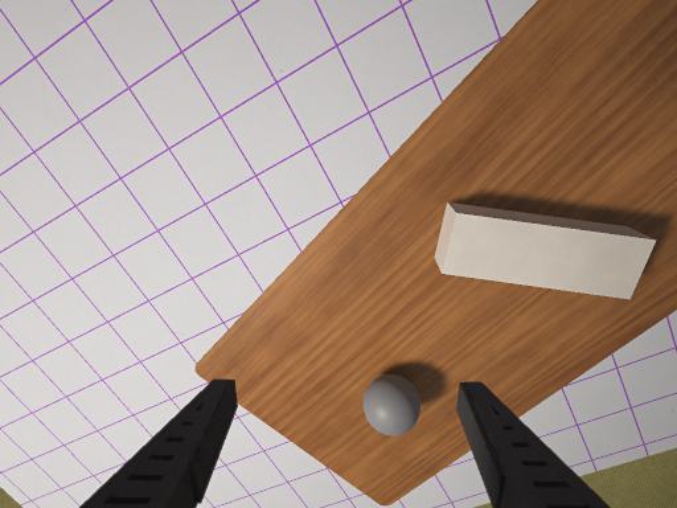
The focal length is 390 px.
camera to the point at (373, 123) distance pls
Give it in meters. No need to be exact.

Roughly 0.32m.

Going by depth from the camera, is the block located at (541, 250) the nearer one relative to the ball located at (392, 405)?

Yes.

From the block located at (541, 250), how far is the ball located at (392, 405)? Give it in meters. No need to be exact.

Roughly 0.19m.

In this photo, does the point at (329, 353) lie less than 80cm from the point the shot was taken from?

Yes.

